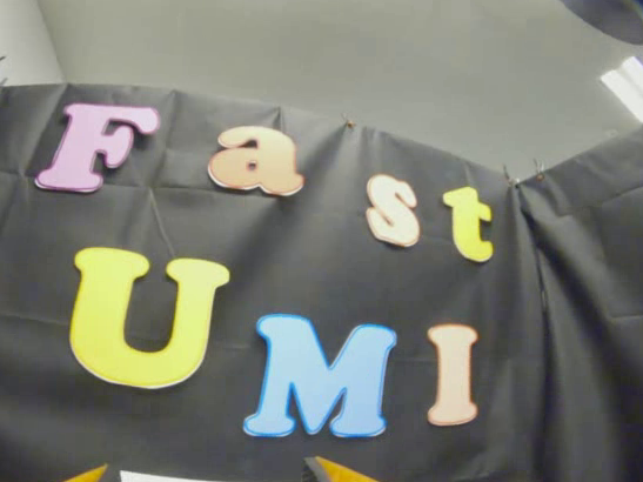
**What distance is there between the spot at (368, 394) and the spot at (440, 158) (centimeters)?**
Around 94 centimeters, point to point.

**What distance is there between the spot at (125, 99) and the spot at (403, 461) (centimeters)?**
Around 140 centimeters, point to point.

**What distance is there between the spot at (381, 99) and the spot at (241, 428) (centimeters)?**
Around 228 centimeters, point to point.

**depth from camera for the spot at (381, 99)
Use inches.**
91 inches.

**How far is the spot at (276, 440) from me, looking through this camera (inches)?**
Its depth is about 28 inches.

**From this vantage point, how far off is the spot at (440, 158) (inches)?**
Roughly 51 inches from the viewpoint.

